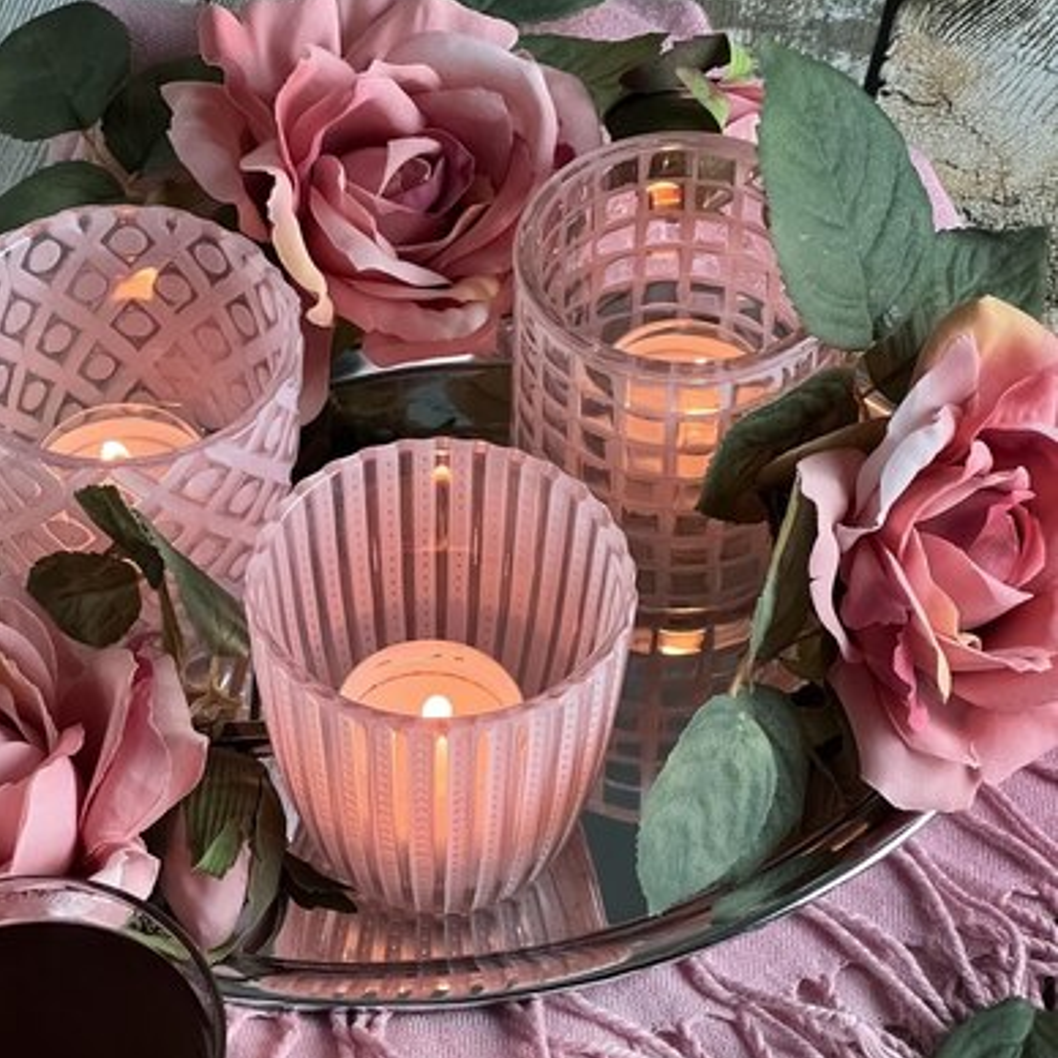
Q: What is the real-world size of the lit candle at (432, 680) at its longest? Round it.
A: 0.04 m
